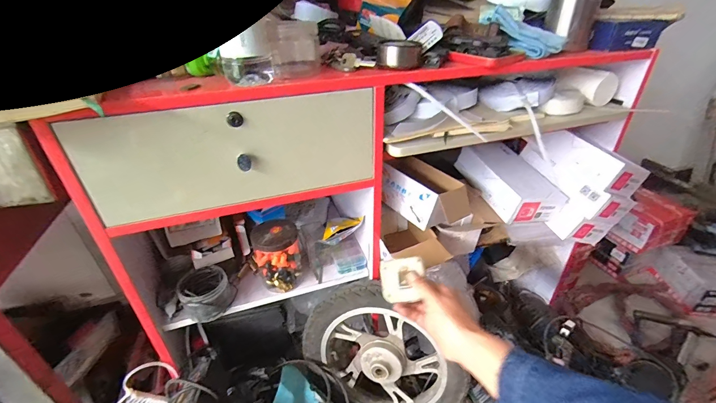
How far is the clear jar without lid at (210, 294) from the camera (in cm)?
60.8
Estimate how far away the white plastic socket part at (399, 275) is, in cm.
49.5
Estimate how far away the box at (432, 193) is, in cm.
67.1
